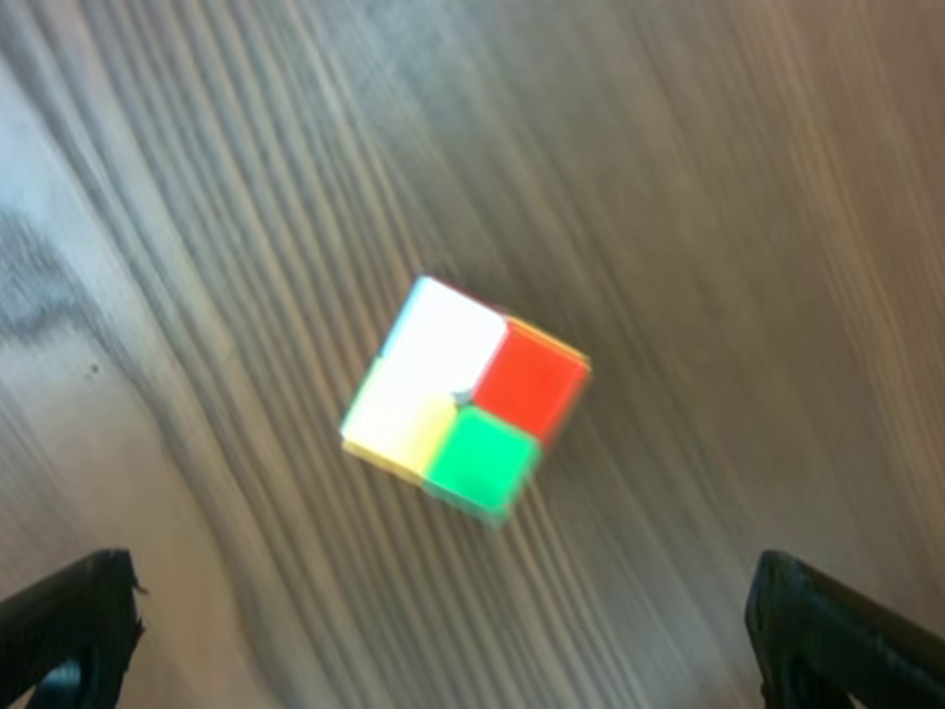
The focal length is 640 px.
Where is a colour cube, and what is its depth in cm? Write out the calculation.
Location: (469, 392)
Opposite edges: (377, 357), (548, 442)
Span in the image = sqrt((548 - 377)**2 + (442 - 357)**2) = 191 px
Real span ~ 5.1 cm
Depth = focal length * real span / span in the image = 640 * 5.1 / 191 = 17.1 cm
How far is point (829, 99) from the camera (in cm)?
20.7
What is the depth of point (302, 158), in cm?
20.5
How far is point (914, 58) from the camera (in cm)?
20.6
